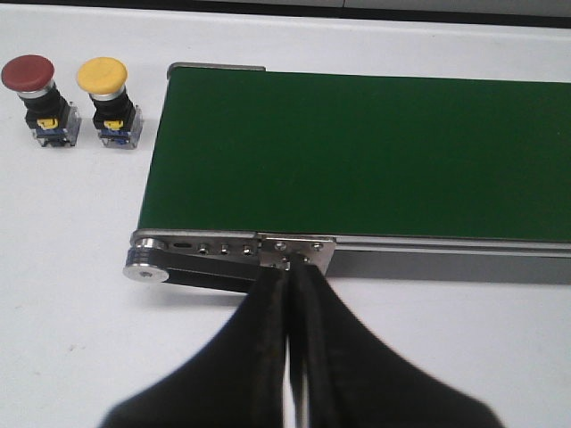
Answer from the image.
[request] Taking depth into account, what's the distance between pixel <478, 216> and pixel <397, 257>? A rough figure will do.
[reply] ~78 millimetres.
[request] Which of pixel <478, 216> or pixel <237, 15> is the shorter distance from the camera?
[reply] Pixel <478, 216>.
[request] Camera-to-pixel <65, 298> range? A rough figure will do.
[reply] ~324 millimetres.
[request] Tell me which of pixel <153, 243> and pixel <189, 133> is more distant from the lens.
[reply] Pixel <189, 133>.
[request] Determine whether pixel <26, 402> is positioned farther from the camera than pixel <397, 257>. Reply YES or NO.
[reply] NO.
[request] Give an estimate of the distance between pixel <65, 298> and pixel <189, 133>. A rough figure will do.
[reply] ~151 millimetres.
